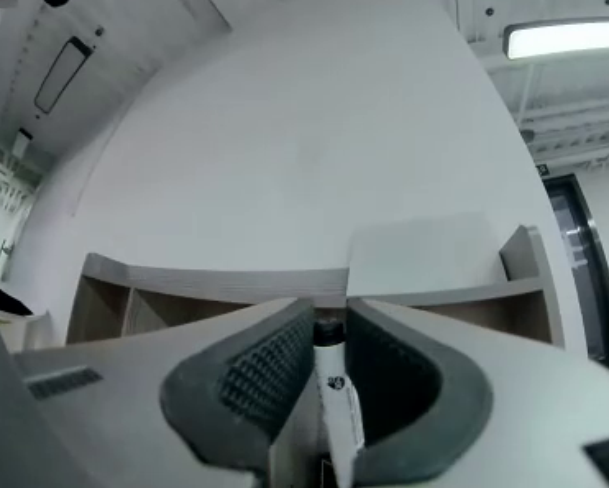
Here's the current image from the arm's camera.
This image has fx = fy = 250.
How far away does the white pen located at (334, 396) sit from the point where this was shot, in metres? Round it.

The white pen located at (334, 396) sits about 0.12 metres away.

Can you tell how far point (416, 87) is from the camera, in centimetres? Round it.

Looks like 41 centimetres.

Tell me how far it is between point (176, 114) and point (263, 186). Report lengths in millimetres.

The distance is about 717 millimetres.

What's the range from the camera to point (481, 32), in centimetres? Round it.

It's about 93 centimetres away.

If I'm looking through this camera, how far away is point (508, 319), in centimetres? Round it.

It's 26 centimetres away.

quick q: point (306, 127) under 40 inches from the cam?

Yep.

